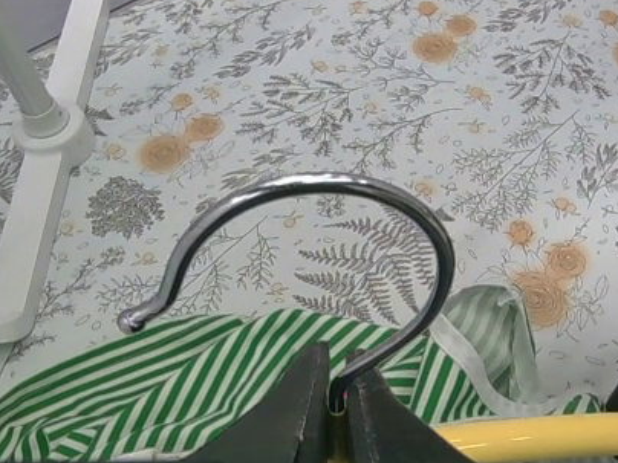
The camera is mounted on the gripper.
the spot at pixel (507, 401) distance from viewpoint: 0.314 m
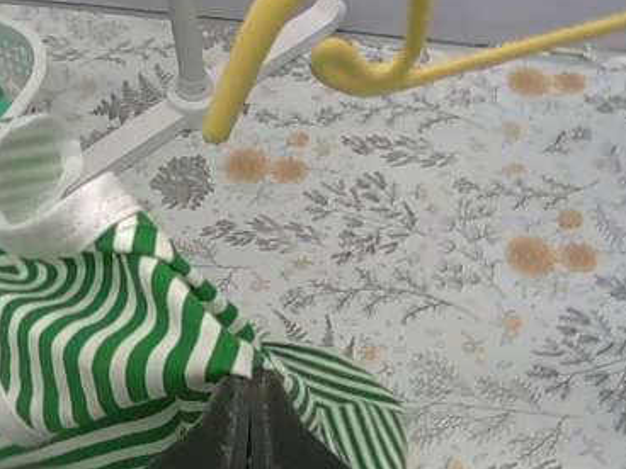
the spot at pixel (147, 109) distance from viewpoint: 0.664 m
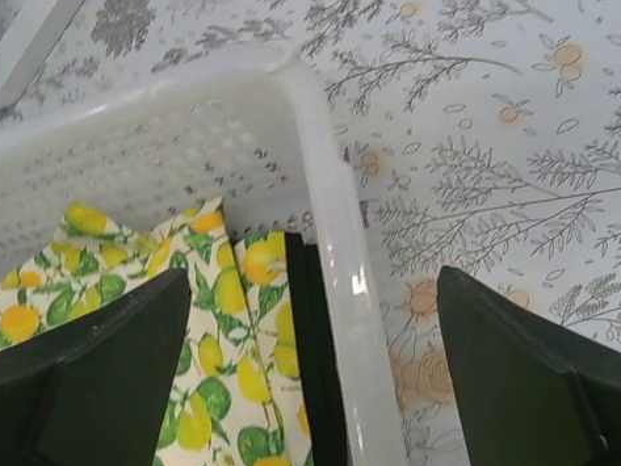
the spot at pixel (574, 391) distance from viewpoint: 0.072 m
